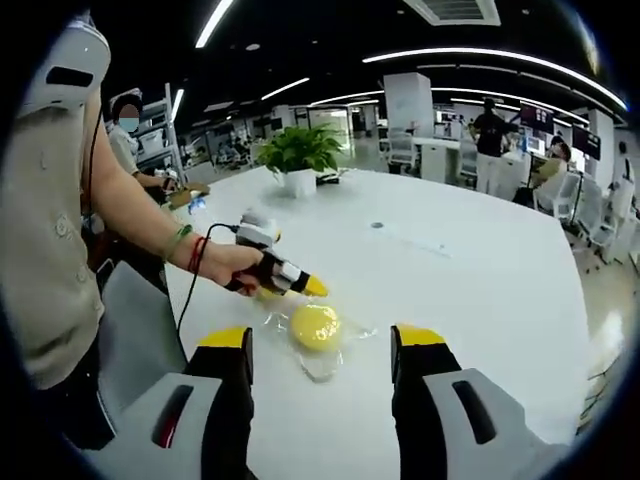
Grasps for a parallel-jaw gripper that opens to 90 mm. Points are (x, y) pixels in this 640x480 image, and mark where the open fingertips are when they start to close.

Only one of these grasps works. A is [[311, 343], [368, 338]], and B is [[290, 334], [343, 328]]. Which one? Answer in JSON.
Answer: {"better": "B", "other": "finger_hits_object"}

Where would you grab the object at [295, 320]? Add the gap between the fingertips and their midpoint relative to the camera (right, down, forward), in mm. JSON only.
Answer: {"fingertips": [[290, 337], [342, 324]], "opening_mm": 90, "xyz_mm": [-8, 157, 325]}

